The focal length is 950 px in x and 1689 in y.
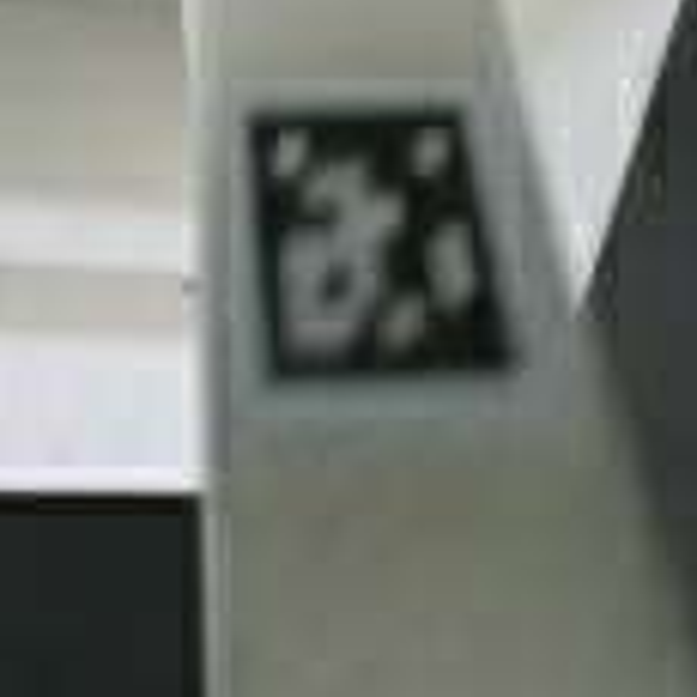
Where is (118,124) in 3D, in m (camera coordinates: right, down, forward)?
(-0.030, -0.017, 0.125)

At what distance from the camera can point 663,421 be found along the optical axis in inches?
8.21

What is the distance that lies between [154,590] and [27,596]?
27 mm

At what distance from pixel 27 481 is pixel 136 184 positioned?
3.1 centimetres

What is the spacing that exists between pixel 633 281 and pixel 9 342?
119mm

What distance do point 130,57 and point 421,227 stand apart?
2.60 inches

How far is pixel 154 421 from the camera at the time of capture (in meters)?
0.132

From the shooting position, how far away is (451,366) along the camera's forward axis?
0.238ft

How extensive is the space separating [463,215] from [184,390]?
0.202 ft

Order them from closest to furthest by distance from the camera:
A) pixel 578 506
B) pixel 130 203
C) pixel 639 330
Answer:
pixel 578 506 → pixel 130 203 → pixel 639 330

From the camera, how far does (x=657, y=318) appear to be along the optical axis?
7.63 inches

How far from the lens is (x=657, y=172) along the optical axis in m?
0.177

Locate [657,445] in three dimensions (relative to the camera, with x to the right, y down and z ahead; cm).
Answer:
(6.7, 1.2, 21.2)

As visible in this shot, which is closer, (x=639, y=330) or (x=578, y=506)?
(x=578, y=506)

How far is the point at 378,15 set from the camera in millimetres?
88

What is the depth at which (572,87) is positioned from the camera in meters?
0.125

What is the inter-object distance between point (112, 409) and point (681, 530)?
0.148 m

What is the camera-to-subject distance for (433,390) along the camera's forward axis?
0.071 m

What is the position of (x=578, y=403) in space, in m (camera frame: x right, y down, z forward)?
(0.017, 0.002, 0.074)

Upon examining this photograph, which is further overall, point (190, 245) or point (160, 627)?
point (160, 627)

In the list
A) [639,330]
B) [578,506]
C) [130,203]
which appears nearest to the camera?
[578,506]

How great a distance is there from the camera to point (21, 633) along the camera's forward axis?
8.09 inches
